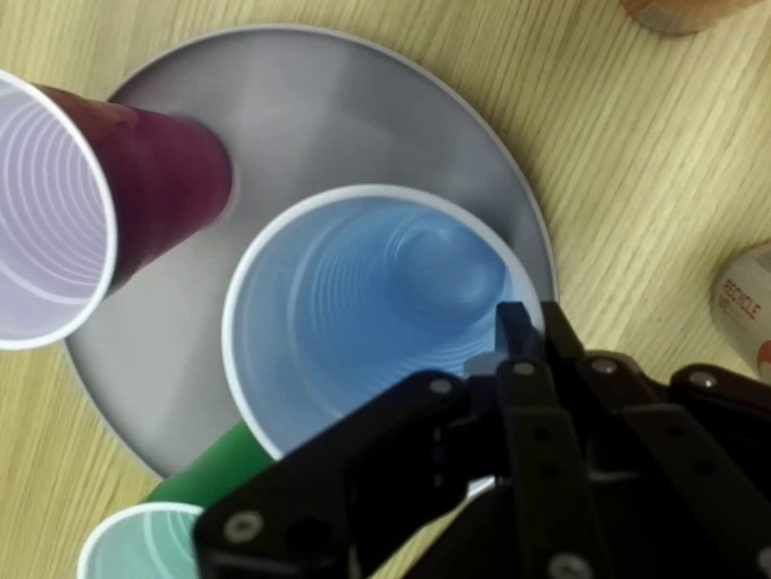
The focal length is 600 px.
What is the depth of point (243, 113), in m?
0.29
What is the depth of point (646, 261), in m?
0.28
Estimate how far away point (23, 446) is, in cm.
37.0
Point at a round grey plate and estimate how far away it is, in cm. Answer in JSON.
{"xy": [327, 114], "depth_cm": 28.5}
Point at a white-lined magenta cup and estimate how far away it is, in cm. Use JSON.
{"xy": [55, 185], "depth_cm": 25.8}
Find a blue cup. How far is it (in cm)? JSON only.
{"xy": [374, 277], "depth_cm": 26.0}
